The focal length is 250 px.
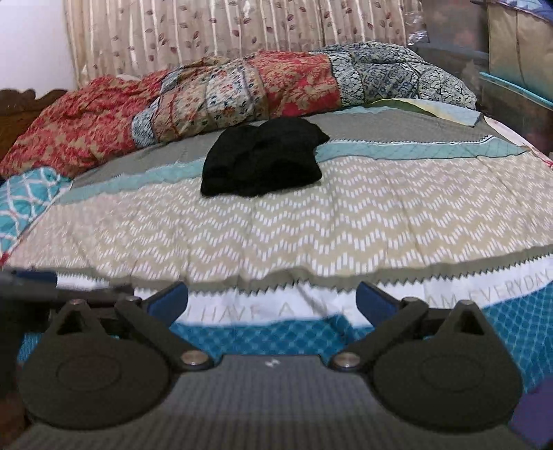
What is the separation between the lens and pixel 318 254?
0.269m

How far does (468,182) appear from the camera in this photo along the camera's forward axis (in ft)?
1.049

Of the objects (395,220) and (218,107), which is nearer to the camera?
(395,220)

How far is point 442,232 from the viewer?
254mm

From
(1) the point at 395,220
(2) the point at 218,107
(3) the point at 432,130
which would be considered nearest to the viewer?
(1) the point at 395,220

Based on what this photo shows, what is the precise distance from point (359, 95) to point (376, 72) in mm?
104

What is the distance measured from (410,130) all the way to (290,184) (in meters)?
0.358

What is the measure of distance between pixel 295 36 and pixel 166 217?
1192mm

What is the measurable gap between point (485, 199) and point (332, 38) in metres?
1.205

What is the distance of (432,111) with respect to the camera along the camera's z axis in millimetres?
570

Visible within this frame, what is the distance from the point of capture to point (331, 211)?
32.8 centimetres

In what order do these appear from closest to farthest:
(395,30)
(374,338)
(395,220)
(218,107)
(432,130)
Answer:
(374,338), (395,220), (432,130), (218,107), (395,30)

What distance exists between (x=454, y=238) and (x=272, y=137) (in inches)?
12.30

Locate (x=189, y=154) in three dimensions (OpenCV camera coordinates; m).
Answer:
(-0.200, -0.163, 0.596)

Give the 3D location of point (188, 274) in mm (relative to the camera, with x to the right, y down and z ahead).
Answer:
(-97, 62, 288)

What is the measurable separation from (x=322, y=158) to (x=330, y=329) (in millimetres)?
331

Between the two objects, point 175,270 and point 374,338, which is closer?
point 374,338

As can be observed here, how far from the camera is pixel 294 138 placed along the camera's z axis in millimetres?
394

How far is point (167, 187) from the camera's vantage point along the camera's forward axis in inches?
18.89

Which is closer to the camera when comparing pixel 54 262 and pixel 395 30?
pixel 54 262

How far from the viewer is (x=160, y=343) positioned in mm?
60

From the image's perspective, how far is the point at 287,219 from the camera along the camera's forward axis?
33.9cm

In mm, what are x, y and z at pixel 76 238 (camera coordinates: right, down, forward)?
(-356, 32, 372)
